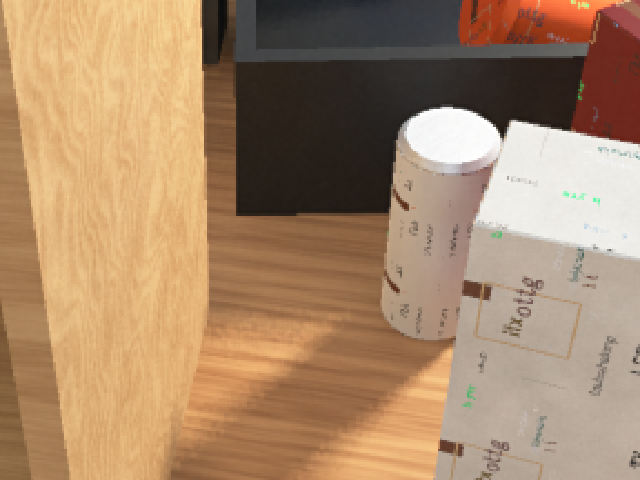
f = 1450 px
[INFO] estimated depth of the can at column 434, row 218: 30.9 inches.
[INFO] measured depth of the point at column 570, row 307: 18.9 inches.
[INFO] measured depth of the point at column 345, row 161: 35.5 inches.
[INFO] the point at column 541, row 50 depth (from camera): 33.8 inches.
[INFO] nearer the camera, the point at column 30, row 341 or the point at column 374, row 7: The point at column 30, row 341.
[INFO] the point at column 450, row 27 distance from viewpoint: 42.2 inches.
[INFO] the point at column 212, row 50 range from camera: 40.6 inches.
